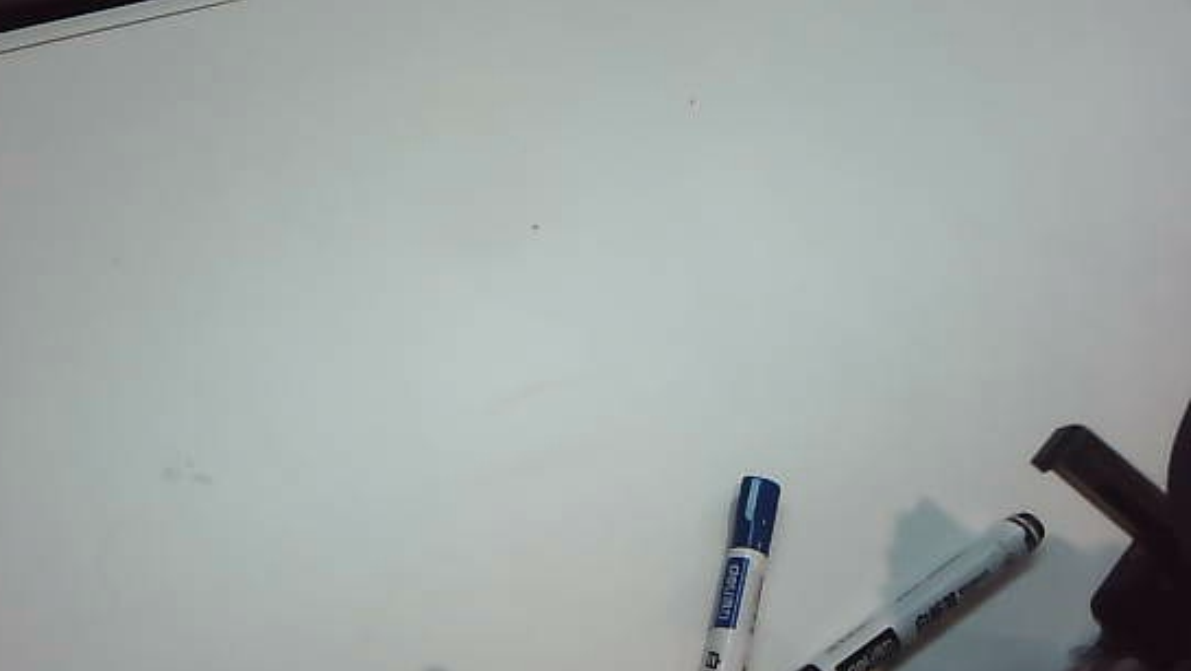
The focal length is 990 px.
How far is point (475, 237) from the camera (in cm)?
47.3
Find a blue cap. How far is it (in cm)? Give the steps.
Position in the image: (757, 508)
Edges: (749, 546), (762, 477)
Apparent size = √((762 − 749)² + (546 − 477)²) = 70 px
True size ≈ 2.9 cm
Distance = focal length × true size / apparent size = 990 × 2.9 / 70 = 41.0 cm
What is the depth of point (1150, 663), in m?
0.27
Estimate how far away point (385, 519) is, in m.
0.40
